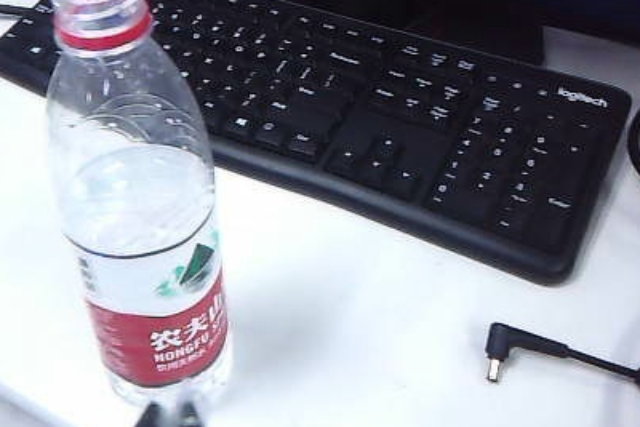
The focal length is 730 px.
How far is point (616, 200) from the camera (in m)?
0.44
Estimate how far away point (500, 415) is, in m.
0.35
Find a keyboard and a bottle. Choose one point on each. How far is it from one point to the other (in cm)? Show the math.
Keyboard: at (477, 152), depth ≈ 44.3 cm
Bottle: at (128, 144), depth ≈ 25.0 cm
Offset across the image ≈ 18.4 cm
Depth offset = 44.3 - 25.0 = 19.3 cm
Straight-line distance = √(offset across the image² + depth offset²) = √(18.4² + 19.3²) = 26.7 cm
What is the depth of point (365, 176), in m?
0.44
